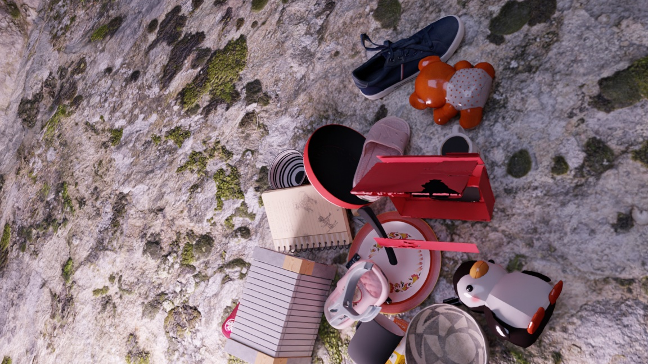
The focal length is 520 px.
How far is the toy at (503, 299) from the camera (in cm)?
97.3
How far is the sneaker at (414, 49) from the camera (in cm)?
122.3
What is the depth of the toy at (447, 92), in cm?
115.7
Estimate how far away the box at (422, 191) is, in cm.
99.9
